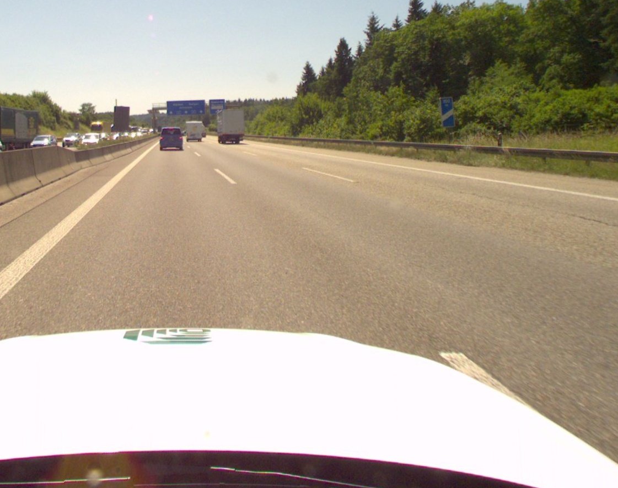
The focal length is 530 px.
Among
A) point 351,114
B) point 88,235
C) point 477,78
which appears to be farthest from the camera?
point 477,78

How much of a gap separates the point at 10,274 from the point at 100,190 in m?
8.37

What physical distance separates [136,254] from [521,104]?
1749 inches

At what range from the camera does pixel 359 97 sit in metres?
52.5

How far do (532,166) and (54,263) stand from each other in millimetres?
18589

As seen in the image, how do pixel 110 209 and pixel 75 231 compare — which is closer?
pixel 75 231

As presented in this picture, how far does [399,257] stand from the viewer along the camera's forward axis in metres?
7.05

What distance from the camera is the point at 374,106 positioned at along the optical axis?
51130 millimetres

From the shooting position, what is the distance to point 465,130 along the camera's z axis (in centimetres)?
4678

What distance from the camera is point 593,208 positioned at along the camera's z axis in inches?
469

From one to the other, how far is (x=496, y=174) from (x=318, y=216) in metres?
11.6

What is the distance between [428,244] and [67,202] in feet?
24.1

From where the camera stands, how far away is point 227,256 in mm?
6590

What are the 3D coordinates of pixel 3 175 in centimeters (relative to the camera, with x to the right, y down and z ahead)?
(-701, -135, 1107)

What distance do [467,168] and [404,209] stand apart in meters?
11.6

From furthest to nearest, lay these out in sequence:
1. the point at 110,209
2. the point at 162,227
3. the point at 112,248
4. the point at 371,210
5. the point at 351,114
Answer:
1. the point at 351,114
2. the point at 371,210
3. the point at 110,209
4. the point at 162,227
5. the point at 112,248

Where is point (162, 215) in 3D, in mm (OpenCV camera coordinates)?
(-2677, -439, 9547)

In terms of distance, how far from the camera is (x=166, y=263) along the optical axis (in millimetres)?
6157

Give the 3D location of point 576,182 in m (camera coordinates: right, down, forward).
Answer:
(7.04, -1.89, 17.43)

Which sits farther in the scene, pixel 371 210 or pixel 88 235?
pixel 371 210

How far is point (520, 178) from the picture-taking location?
59.9 feet

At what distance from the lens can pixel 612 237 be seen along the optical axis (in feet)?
29.1

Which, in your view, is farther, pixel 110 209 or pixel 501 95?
pixel 501 95
